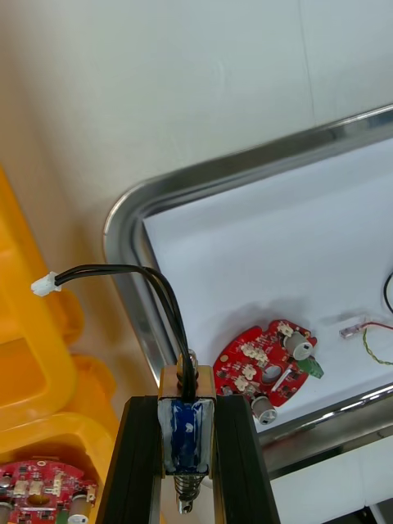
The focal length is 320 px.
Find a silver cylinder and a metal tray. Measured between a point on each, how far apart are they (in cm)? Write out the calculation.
Silver cylinder: pixel (79, 510), depth ≈ 25.2 cm
Metal tray: pixel (124, 235), depth ≈ 18.9 cm
Gap across the image ≈ 22.0 cm
Depth gap = 25.2 − 18.9 = 6.3 cm
Total distance = √(gap across the image² + depth gap²) = √(22.0² + 6.3²) = 22.9 cm
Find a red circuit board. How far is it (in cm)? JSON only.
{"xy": [254, 363], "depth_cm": 24.4}
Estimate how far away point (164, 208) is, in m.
0.21
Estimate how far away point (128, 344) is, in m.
0.24
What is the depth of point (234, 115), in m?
0.21
